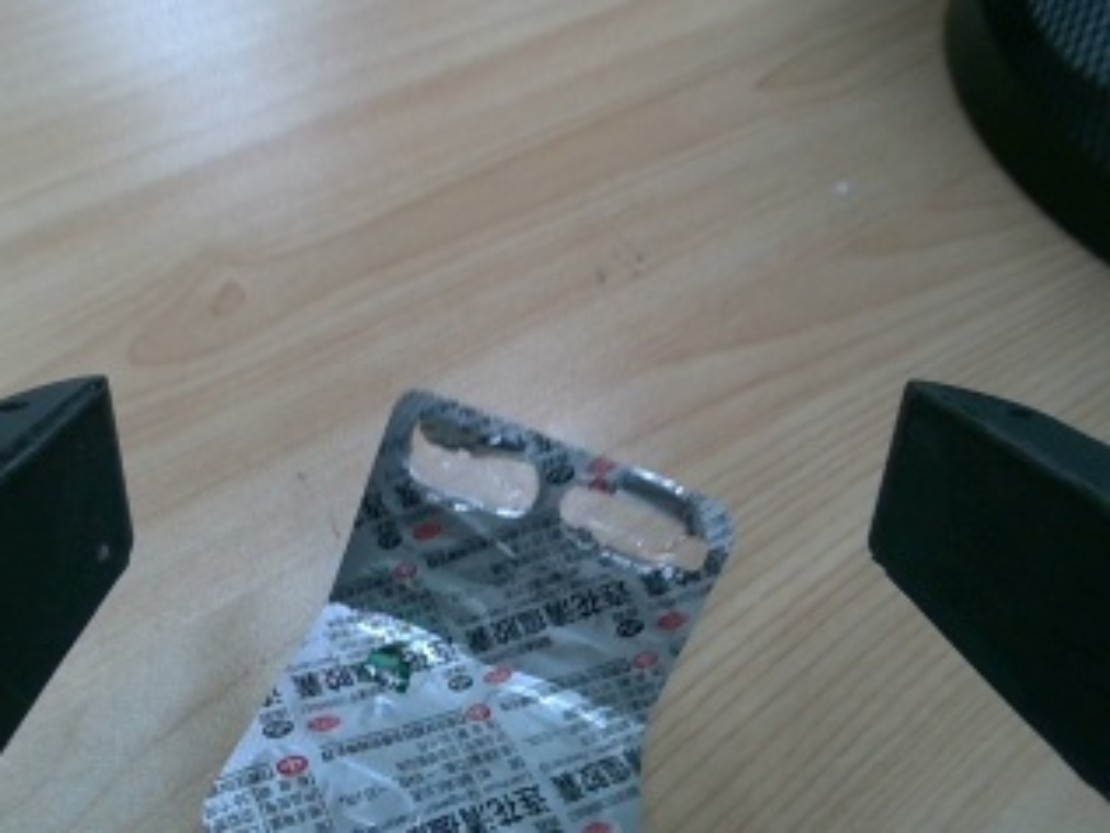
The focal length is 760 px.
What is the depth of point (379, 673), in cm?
12.2
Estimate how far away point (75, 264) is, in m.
0.167
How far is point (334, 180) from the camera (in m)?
0.184
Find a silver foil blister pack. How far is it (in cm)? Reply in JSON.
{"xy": [453, 715], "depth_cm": 11.9}
